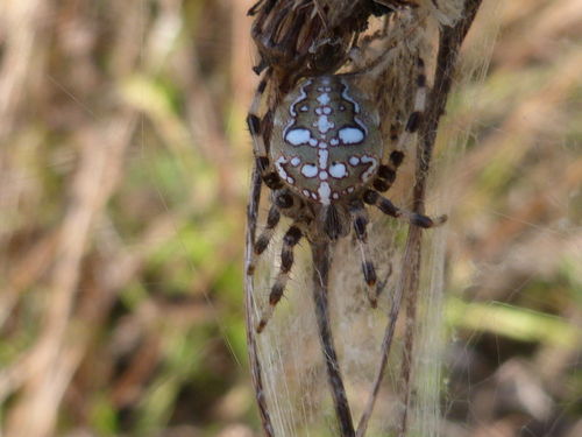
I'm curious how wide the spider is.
0.8 in
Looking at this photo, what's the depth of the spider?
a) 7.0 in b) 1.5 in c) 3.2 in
c) 3.2 in
